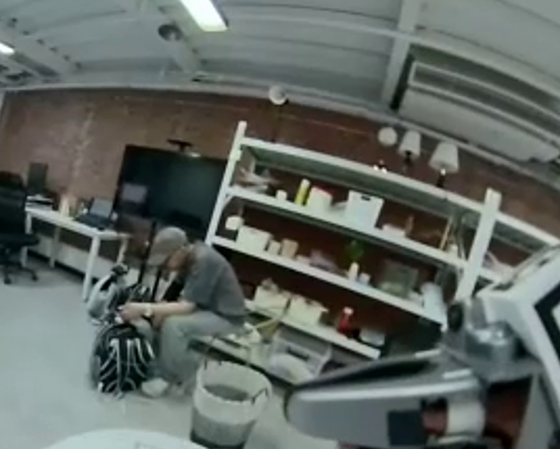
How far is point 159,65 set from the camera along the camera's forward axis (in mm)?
3396

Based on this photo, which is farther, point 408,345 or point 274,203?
point 274,203

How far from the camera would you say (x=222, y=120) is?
10.660 feet

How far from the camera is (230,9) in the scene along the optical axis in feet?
7.861

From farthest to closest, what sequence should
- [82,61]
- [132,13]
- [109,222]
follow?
[82,61]
[109,222]
[132,13]

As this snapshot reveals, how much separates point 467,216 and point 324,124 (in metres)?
1.462

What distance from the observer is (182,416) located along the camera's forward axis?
4.959ft

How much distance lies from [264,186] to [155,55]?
6.775 ft

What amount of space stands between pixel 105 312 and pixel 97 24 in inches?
110.17

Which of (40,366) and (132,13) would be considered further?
(132,13)

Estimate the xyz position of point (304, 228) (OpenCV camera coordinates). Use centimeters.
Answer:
(21.6, 3.6, 295.5)

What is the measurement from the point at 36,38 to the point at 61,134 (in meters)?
1.259

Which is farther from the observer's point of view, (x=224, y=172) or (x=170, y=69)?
(x=170, y=69)

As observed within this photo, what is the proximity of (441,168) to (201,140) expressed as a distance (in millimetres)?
2183

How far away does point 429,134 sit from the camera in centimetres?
290.8

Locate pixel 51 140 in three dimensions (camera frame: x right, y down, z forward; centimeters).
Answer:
(-290.8, -128.2, 351.7)

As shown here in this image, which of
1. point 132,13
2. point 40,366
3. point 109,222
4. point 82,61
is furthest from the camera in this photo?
point 82,61

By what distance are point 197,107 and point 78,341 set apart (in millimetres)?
2626

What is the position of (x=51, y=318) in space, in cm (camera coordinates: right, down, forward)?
(-179.1, 69.7, 197.6)

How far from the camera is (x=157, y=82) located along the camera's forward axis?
3.288 meters

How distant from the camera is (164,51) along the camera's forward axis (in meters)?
3.146

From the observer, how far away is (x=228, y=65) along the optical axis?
332.6cm

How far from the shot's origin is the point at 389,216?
288.7cm
